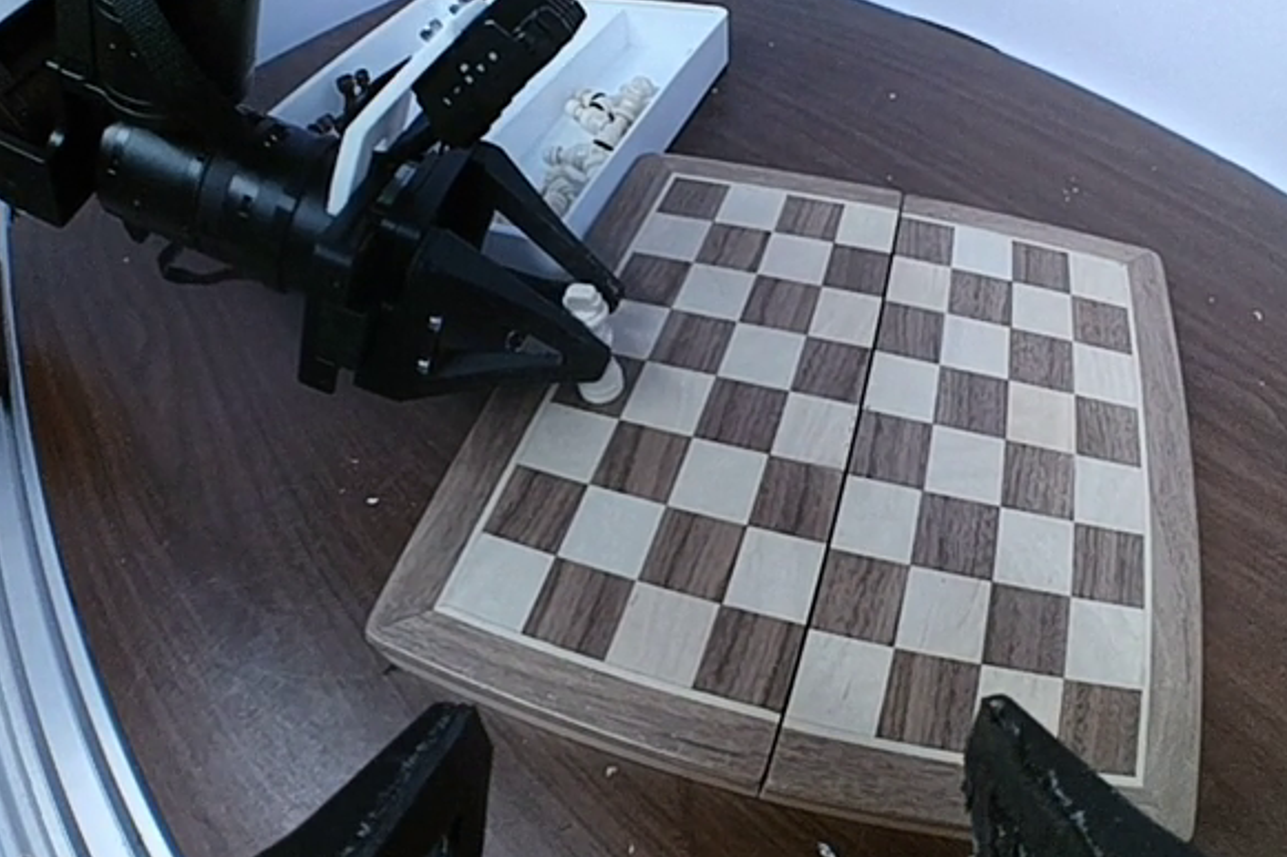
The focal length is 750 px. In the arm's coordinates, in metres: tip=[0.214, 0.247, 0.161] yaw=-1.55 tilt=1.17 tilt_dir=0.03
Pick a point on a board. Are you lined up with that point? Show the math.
Board: at (882, 492)
Where the gripper would land if it went straight down: (734, 844)
Error right in the picture ~ 0.055 m
Error up in the picture ~ 0.117 m
Picture right, in the arm's axes = (cos(yaw), sin(yaw)) = (cos(-1.55), sin(-1.55)) = (0.021, -1.000)
Picture up, in the arm's axes = (-sin(yaw), cos(yaw)) = (1.000, 0.021)
Move = error right * picture right + error up * picture up = 0.055 * (0.021, -1.000) + 0.117 * (1.000, 0.021) = (0.118, -0.053) m
Goal = tip + move = (0.214, 0.247) + (0.118, -0.053) = (0.332, 0.194) m
Length of the move = sqrt(0.118**2 + (-0.053)**2) = 0.129 m
Lined up (within 0.02 m)? 0.129 >= 0.02, so no
